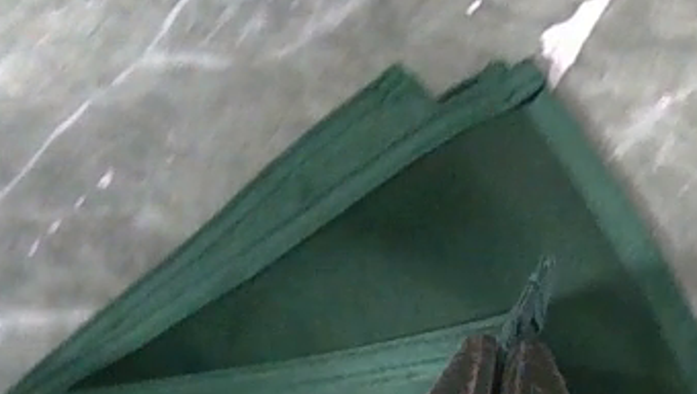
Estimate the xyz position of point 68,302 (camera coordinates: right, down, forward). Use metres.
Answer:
(-0.075, 0.030, 0.265)

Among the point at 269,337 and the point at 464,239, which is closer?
the point at 464,239

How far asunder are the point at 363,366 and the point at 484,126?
0.06m

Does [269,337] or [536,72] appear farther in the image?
[269,337]

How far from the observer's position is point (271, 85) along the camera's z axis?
24.4 cm

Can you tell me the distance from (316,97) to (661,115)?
89mm

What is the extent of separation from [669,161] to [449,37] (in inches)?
2.50

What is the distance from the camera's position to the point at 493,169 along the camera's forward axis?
0.668 ft

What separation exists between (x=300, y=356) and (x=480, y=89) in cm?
7.8

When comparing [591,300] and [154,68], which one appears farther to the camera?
[154,68]

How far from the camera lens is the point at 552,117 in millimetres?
200

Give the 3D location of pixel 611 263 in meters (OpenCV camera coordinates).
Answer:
(0.057, 0.014, 0.186)

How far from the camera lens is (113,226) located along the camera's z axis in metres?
0.26

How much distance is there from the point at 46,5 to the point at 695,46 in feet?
0.64

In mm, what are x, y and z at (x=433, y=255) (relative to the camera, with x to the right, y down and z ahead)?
(20, 14, 209)

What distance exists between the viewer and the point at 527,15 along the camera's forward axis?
0.687ft

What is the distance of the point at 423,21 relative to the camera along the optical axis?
22.4 centimetres

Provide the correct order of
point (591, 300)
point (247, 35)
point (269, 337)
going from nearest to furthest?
1. point (591, 300)
2. point (269, 337)
3. point (247, 35)

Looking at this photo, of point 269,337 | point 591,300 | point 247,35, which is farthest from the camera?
point 247,35

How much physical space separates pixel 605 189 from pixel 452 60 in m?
0.05

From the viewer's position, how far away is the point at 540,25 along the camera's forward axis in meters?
0.21

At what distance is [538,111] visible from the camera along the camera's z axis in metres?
0.20

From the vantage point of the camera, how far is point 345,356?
217 mm
